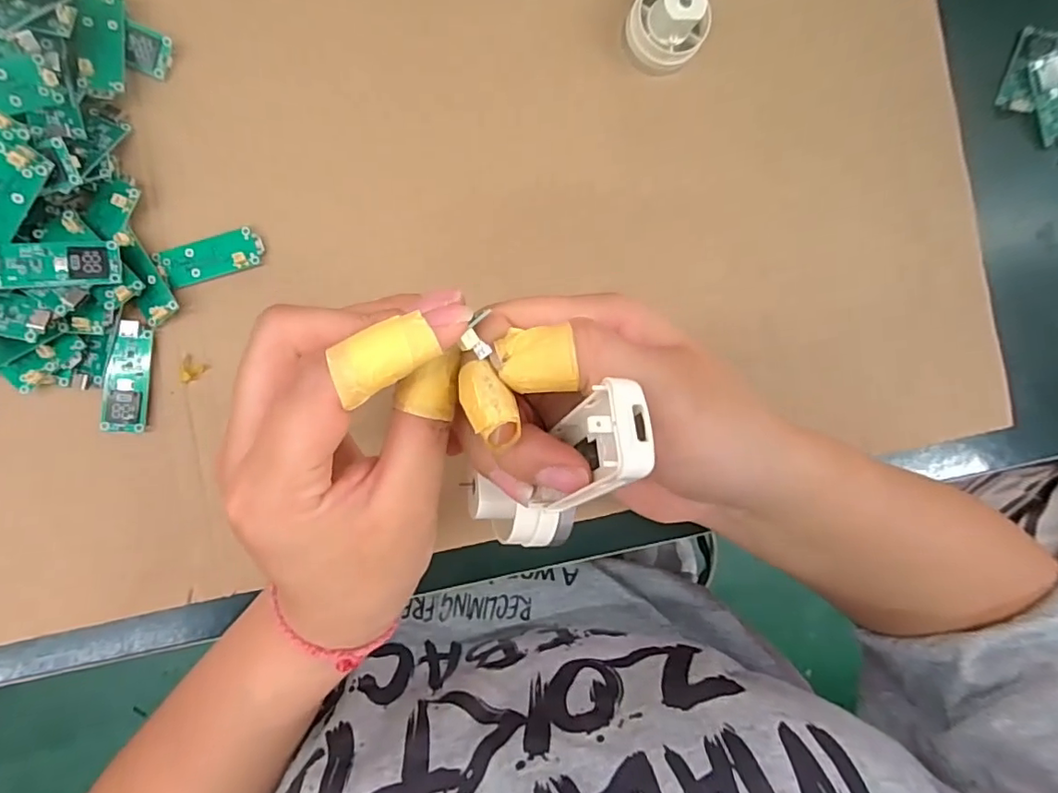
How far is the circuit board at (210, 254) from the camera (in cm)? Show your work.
Edges: (164, 272), (264, 243)
True size ~ 5.0 cm
Size in pixels = sqrt((264 - 164)**2 + (272 - 243)**2) = 104 px
Focal length ~ 540 px
Depth = focal length * true size / size in pixels = 540 * 5.0 / 104 = 26.0 cm
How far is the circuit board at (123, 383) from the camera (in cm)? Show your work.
Edges: (131, 319), (122, 432)
True size ~ 5.3 cm
Size in pixels = sqrt((131 - 122)**2 + (432 - 319)**2) = 113 px
Depth = focal length * true size / size in pixels = 540 * 5.3 / 113 = 25.3 cm
